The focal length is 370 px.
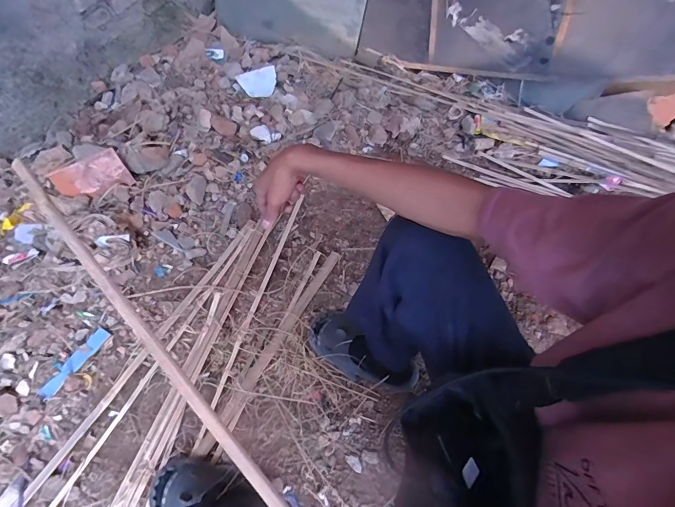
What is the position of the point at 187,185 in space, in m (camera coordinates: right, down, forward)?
(-0.480, -0.217, 1.175)

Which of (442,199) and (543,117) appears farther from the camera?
(543,117)

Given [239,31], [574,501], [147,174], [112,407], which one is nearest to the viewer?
[574,501]

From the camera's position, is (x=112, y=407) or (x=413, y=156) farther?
(x=413, y=156)

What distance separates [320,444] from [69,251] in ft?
2.767

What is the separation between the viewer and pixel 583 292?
0.371 metres

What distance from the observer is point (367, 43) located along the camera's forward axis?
4.743 ft

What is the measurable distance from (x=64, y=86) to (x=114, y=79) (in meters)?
0.163

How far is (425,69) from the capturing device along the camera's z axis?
1432 mm

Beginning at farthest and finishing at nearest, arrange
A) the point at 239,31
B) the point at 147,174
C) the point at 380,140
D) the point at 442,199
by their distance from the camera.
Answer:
the point at 239,31, the point at 380,140, the point at 147,174, the point at 442,199

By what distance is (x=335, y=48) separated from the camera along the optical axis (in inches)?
60.37

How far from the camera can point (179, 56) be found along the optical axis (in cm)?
150.0

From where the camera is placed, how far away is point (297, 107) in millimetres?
1383

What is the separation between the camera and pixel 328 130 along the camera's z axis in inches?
51.91

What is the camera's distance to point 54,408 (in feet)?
2.874

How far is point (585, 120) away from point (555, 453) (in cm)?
129.6

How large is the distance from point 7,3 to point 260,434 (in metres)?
1.425

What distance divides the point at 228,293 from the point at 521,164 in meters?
1.038

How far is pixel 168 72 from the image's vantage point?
1450 mm

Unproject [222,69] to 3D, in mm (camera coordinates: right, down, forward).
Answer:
(-463, -741, 1483)

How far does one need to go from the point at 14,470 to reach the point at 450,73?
1.715 m

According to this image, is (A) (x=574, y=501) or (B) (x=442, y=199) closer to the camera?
(A) (x=574, y=501)

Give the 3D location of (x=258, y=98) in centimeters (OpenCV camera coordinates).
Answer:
(-30.4, -59.1, 141.1)
